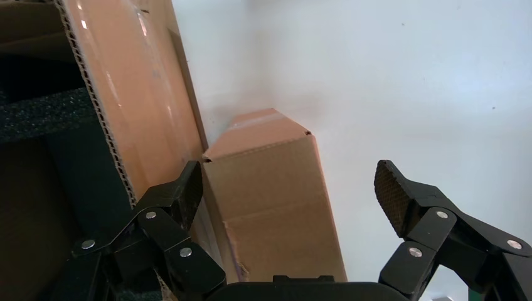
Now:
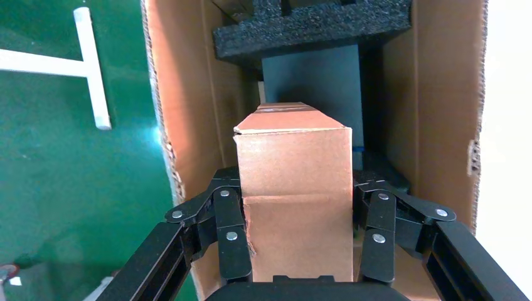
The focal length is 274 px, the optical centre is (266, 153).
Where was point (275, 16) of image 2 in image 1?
out of view
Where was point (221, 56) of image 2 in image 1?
out of view
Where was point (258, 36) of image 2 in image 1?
out of view
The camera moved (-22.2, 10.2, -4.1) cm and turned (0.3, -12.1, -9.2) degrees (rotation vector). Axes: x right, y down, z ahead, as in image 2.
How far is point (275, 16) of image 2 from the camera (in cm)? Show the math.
Match in image 1: out of view, so can't triangulate
Depth ≈ 37.9 cm
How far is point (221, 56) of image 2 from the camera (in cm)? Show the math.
Match in image 1: out of view, so can't triangulate
Depth ≈ 40.7 cm
